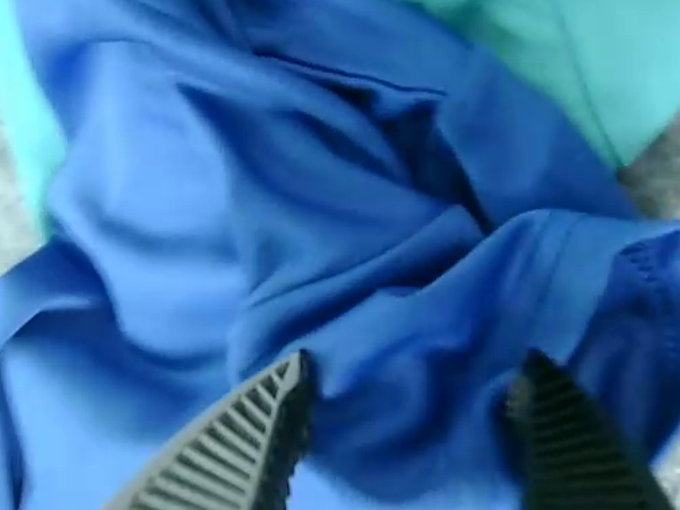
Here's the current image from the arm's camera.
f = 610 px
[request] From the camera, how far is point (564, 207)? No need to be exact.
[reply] ~127 millimetres.
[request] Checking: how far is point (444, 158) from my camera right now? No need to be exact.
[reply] ~130 millimetres.
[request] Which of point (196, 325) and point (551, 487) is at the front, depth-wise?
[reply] Point (551, 487).
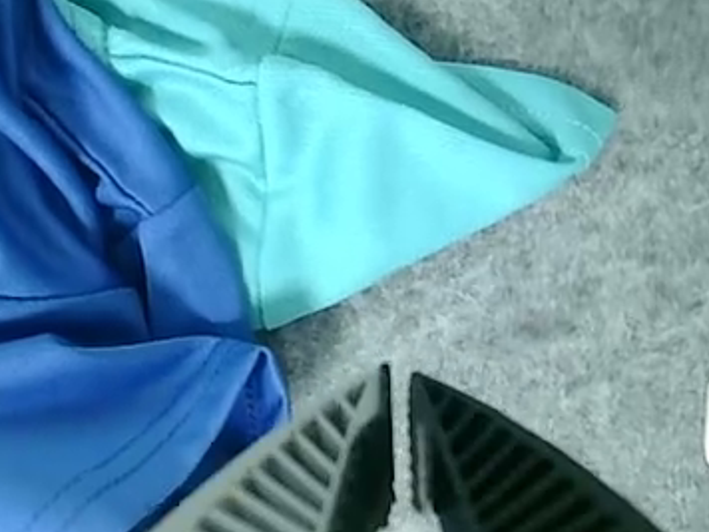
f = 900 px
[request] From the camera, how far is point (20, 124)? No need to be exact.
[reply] ~214 millimetres.
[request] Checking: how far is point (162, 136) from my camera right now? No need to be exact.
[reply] ~226 millimetres.
